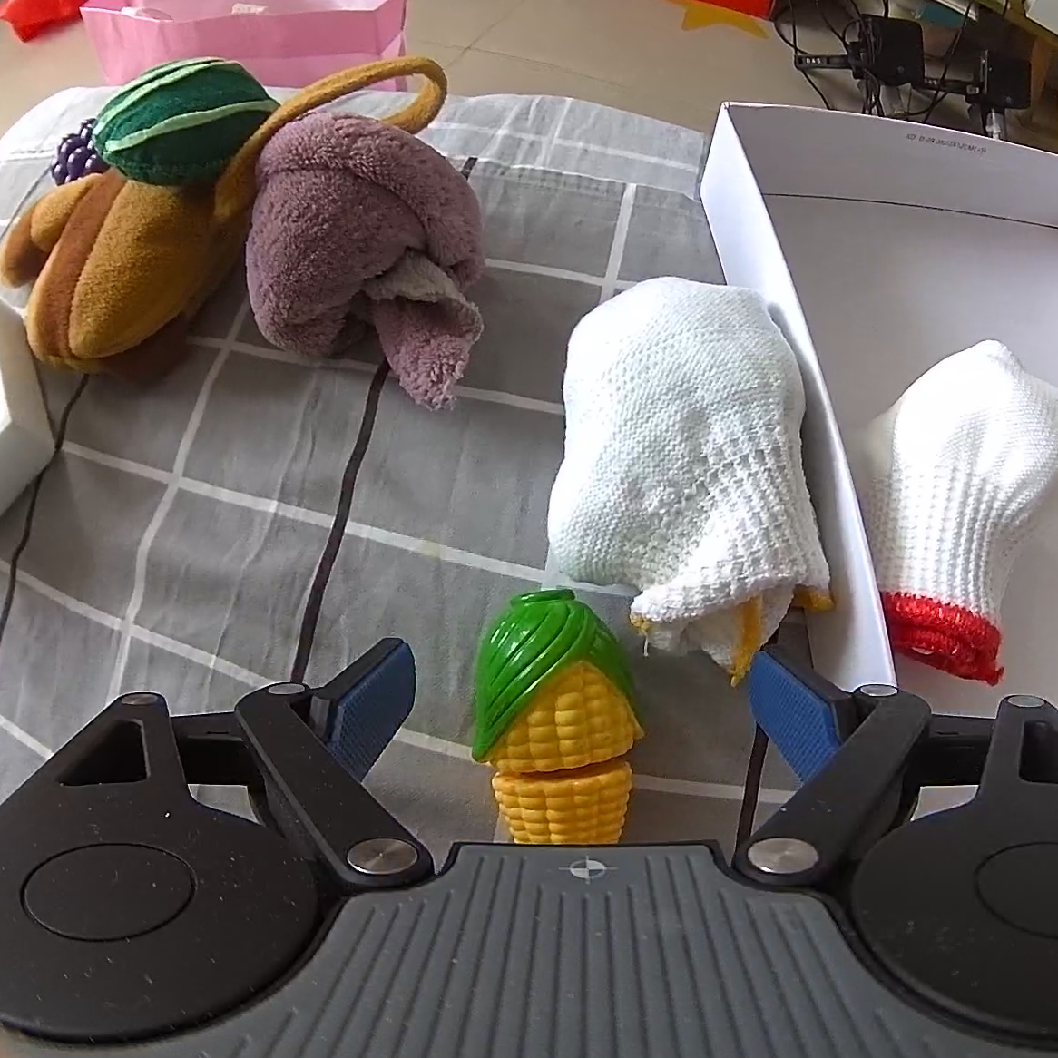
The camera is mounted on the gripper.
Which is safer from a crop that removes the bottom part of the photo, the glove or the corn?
the glove

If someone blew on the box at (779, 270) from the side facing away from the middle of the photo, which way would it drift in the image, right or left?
left

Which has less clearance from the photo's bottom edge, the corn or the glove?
the corn

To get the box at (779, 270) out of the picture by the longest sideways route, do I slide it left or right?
left

